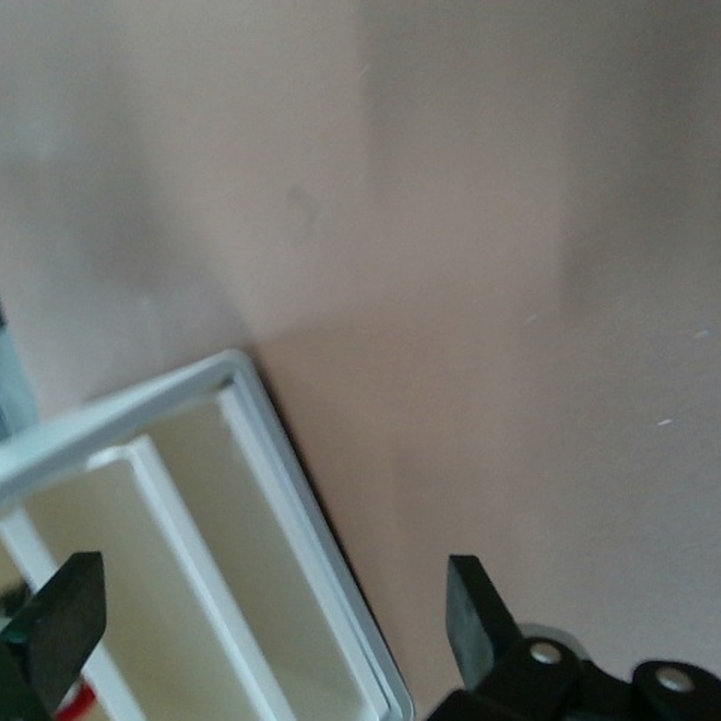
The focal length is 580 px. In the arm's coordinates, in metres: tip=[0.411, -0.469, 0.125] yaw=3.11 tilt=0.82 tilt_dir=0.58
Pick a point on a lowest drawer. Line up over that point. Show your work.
Lowest drawer: at (226, 600)
Spot straight below the gripper: (494, 391)
Gap right in the picture ~ -0.107 m
Gap up in the picture ~ -0.149 m
Picture right, in the arm's axes = (cos(yaw), sin(yaw)) = (cos(3.11), sin(3.11)) = (-1.000, 0.032)
Picture up, in the arm's axes = (-sin(yaw), cos(yaw)) = (-0.032, -1.000)
Move = gap right * picture right + gap up * picture up = -0.107 * (-1.000, 0.032) + (-0.149) * (-0.032, -1.000) = (0.112, 0.146) m
Target = tip + move = (0.411, -0.469) + (0.112, 0.146) = (0.523, -0.323) m
Length of the move = sqrt(0.112**2 + 0.146**2) = 0.184 m
Lined up to begin with (within 0.02 m)? 0.184 >= 0.02, so no
